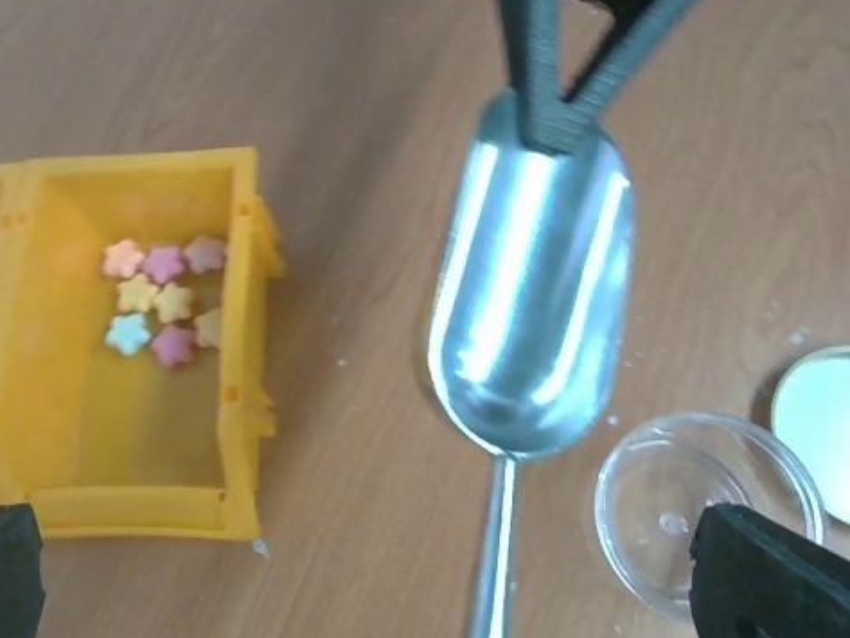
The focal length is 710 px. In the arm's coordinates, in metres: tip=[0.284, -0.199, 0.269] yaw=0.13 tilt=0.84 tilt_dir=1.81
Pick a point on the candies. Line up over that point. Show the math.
Candies: at (162, 295)
Going straight down, the gripper lands at: (433, 581)
Gap right in the image ~ -0.141 m
Gap up in the image ~ 0.145 m
Image right, in the arm's axes = (cos(yaw), sin(yaw)) = (cos(0.13), sin(0.13)) = (0.992, 0.130)
Image up, in the arm's axes = (-sin(yaw), cos(yaw)) = (-0.130, 0.992)
Move = gap right * image right + gap up * image up = -0.141 * (0.992, 0.130) + 0.145 * (-0.130, 0.992) = (-0.159, 0.126) m
Target = tip + move = (0.284, -0.199) + (-0.159, 0.126) = (0.125, -0.073) m
Distance to move = sqrt((-0.159)**2 + 0.126**2) = 0.203 m
Lined up to begin with (within 0.02 m)? 0.203 >= 0.02, so no
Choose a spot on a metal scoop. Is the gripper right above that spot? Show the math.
Metal scoop: at (534, 295)
Going straight down, the gripper lands at: (433, 581)
Gap right in the image ~ 0.039 m
Gap up in the image ~ 0.079 m
Image right, in the arm's axes = (cos(yaw), sin(yaw)) = (cos(0.13), sin(0.13)) = (0.992, 0.130)
Image up, in the arm's axes = (-sin(yaw), cos(yaw)) = (-0.130, 0.992)
Move = gap right * image right + gap up * image up = 0.039 * (0.992, 0.130) + 0.079 * (-0.130, 0.992) = (0.028, 0.083) m
Target = tip + move = (0.284, -0.199) + (0.028, 0.083) = (0.312, -0.116) m
Distance to move = sqrt(0.028**2 + 0.083**2) = 0.088 m
Lined up (within 0.02 m)? 0.088 >= 0.02, so no
